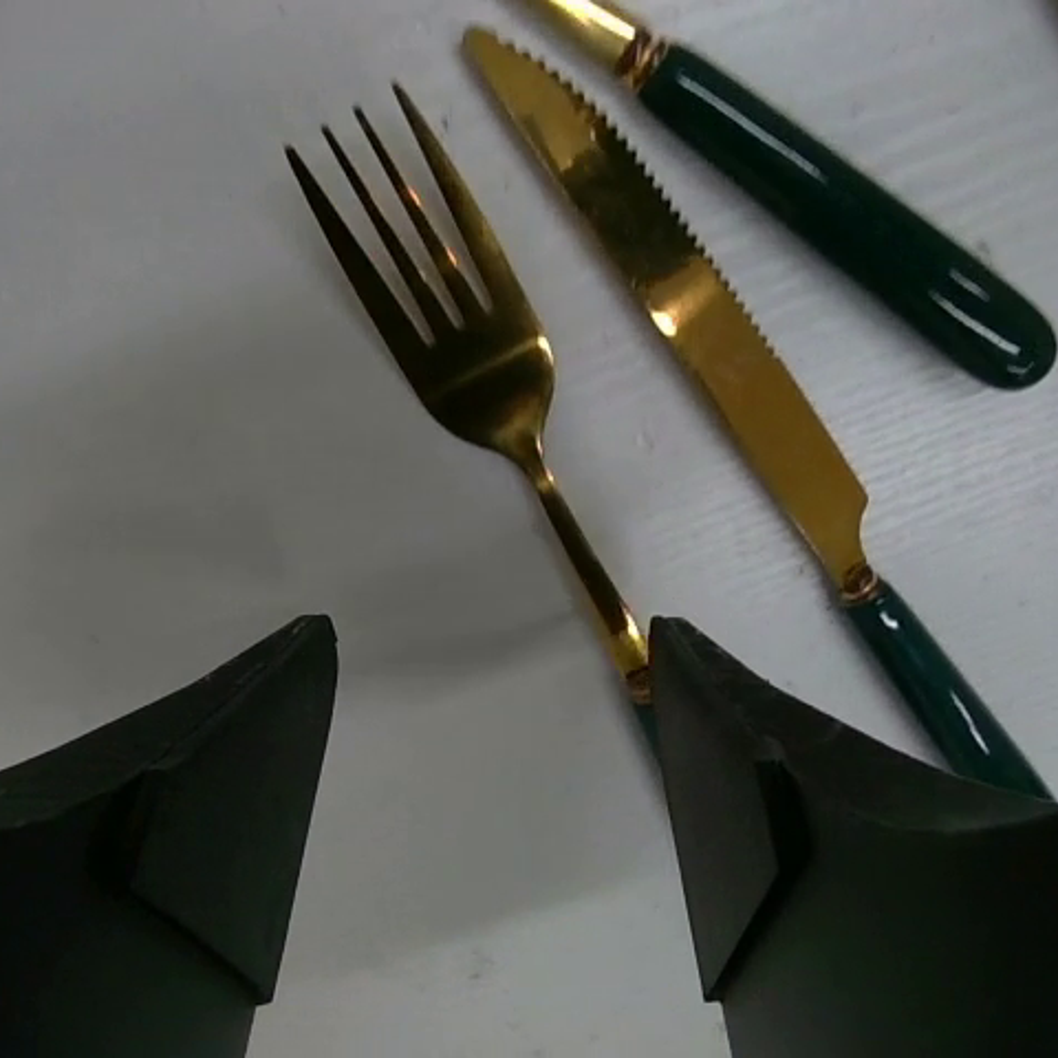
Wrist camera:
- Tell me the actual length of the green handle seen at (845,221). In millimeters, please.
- Looks like 82 millimeters.
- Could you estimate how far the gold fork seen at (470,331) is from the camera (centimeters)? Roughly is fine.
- 14 centimeters, roughly.
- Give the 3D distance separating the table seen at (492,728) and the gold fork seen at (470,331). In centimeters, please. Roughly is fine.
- approx 8 centimeters
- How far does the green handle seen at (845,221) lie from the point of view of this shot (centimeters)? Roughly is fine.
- The camera is 14 centimeters from the green handle seen at (845,221).
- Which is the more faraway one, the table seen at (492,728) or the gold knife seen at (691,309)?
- Probably the table.
